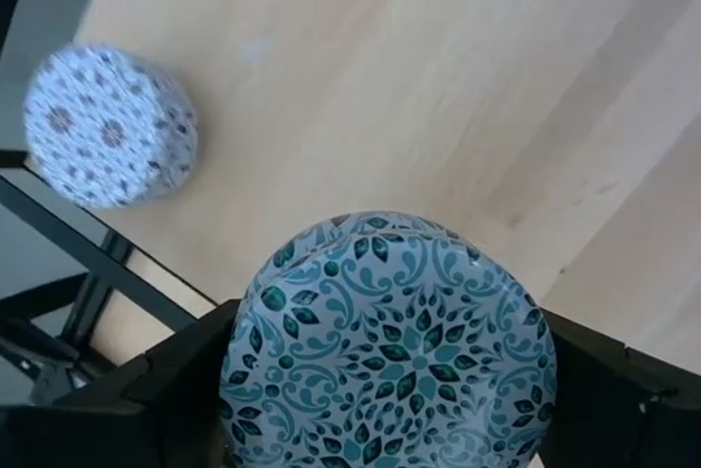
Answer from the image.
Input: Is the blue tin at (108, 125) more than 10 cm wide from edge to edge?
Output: no
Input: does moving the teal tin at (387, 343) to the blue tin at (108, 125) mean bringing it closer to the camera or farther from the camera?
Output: farther
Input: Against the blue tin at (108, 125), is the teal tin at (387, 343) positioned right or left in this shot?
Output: right
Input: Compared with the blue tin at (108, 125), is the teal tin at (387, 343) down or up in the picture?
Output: down
